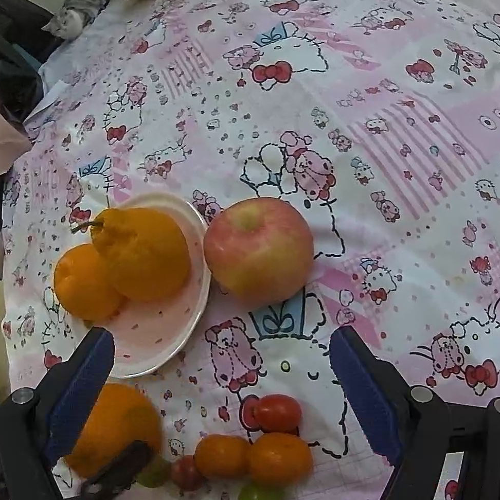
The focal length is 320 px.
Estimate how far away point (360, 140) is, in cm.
24.4
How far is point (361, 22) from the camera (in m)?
0.282
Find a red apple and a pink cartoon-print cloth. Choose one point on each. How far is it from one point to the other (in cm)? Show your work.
Red apple: at (258, 248), depth ≈ 20.8 cm
Pink cartoon-print cloth: at (421, 76), depth ≈ 22.5 cm
Offset across the image ≈ 23.2 cm
Depth offset = 22.5 - 20.8 = 1.7 cm
Distance = √(offset across the image² + depth offset²) = √(23.2² + 1.7²) = 23.3 cm
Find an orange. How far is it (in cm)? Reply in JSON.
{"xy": [281, 460], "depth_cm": 17.3}
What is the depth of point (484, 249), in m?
0.166
